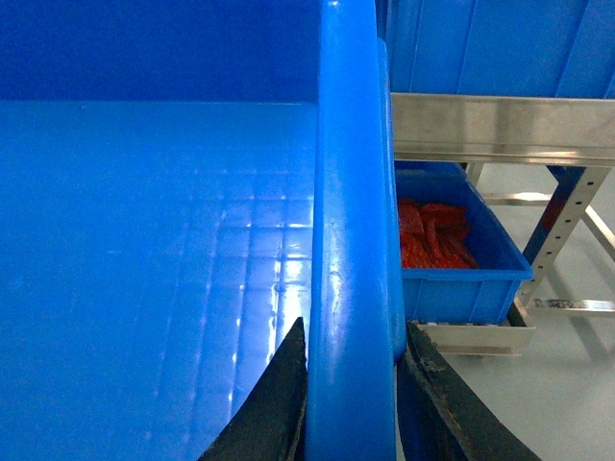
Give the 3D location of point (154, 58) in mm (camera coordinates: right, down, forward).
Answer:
(-111, -125, 265)

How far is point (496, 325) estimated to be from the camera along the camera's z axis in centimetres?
94.2

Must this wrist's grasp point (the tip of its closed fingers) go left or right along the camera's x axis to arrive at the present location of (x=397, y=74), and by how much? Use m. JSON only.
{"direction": "right", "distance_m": 0.105}

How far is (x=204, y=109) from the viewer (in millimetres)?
291

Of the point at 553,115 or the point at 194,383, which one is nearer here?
the point at 194,383

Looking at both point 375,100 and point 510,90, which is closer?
point 375,100

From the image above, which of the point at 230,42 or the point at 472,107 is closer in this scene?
the point at 230,42

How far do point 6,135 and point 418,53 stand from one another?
1.514 feet

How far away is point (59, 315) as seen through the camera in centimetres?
23.3

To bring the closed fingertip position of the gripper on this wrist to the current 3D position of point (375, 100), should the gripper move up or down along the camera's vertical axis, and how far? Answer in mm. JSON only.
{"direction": "up", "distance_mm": 58}

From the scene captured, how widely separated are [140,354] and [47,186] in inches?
5.68

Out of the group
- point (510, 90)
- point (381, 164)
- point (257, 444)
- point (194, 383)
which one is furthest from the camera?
point (510, 90)

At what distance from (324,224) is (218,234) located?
0.588 feet

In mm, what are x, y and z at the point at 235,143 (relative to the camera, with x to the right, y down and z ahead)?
(-57, -69, 278)

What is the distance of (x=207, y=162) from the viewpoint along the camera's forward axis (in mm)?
273

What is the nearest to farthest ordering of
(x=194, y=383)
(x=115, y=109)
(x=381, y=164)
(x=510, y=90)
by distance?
(x=381, y=164) → (x=194, y=383) → (x=115, y=109) → (x=510, y=90)

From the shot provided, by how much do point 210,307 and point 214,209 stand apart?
0.221 ft

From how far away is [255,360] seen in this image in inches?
8.51

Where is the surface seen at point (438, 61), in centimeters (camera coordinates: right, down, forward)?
(16.7, -23.8, 51.5)

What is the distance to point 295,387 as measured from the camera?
0.230ft

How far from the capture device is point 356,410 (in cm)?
7.1

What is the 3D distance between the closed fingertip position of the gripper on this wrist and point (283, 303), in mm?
134

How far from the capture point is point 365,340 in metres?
0.076

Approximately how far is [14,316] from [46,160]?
114mm

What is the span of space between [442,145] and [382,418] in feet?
1.887

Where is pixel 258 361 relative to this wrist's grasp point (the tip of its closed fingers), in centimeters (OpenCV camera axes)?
(-4.1, 4.7, 11.5)

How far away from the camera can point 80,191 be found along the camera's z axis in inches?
10.53
